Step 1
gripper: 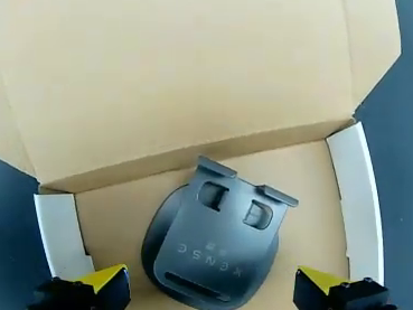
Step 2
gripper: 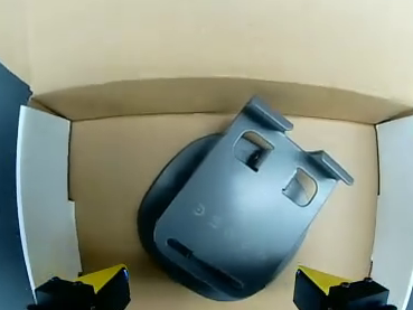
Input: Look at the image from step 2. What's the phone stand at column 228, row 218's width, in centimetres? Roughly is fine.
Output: 7 cm
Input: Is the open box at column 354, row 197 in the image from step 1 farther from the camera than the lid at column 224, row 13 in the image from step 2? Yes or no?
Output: Yes
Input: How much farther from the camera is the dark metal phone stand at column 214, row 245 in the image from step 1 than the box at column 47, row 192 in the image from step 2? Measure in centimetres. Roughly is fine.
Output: 3 cm
